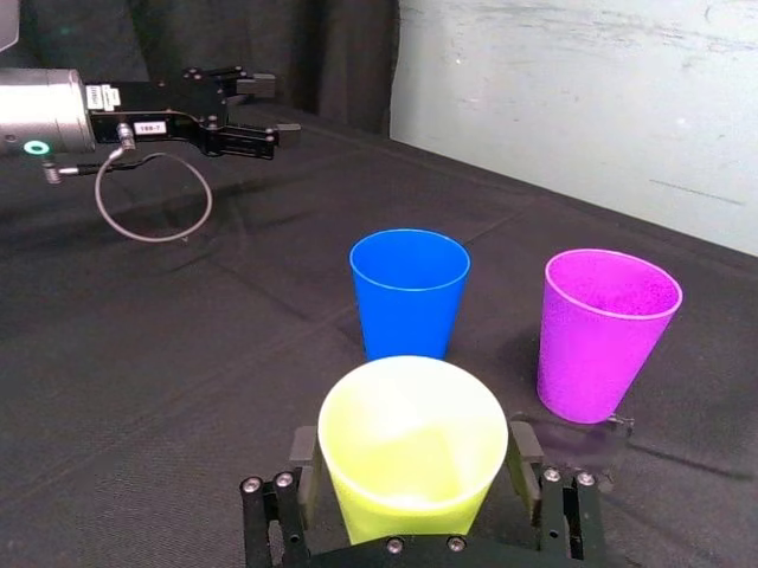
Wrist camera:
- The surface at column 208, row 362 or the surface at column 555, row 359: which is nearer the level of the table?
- the surface at column 208, row 362
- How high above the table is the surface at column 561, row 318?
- 6.9 cm
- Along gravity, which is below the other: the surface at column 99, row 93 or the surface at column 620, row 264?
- the surface at column 620, row 264
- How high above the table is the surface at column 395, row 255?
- 6.4 cm
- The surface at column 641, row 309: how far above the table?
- 5.9 cm
